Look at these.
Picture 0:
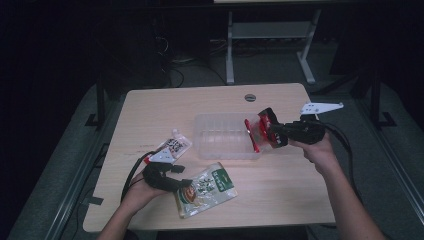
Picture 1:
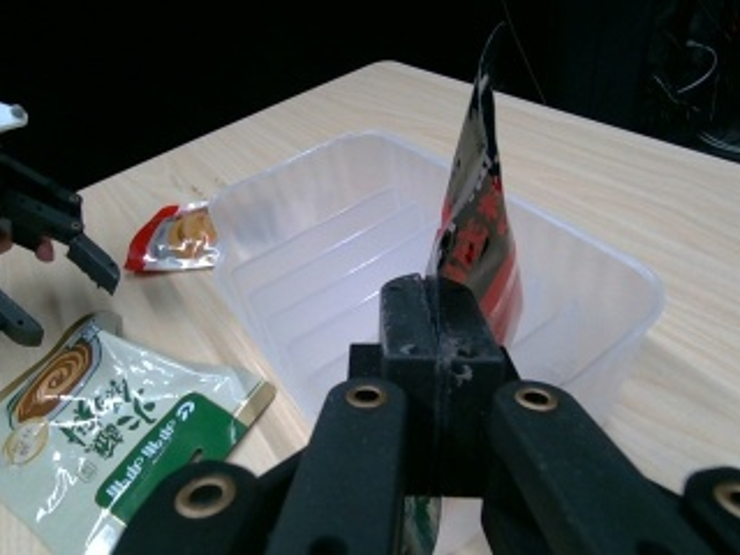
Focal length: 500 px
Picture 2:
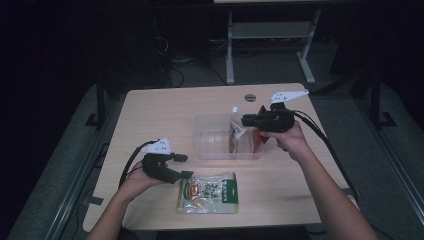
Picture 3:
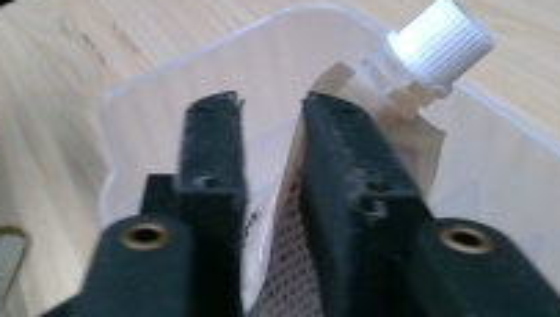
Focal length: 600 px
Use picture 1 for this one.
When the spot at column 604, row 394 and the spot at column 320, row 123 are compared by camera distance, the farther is the spot at column 320, row 123.
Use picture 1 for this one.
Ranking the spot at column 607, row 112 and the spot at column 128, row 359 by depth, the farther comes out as the spot at column 607, row 112.
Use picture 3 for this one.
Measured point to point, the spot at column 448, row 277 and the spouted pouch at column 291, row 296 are 8 cm apart.
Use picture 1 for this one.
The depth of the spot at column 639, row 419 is 26 cm.
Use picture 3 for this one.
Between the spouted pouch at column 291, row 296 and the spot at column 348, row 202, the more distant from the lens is the spouted pouch at column 291, row 296.
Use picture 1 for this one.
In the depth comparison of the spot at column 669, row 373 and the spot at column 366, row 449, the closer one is the spot at column 366, row 449.
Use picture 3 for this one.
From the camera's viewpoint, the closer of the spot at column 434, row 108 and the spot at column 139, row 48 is the spot at column 434, row 108.
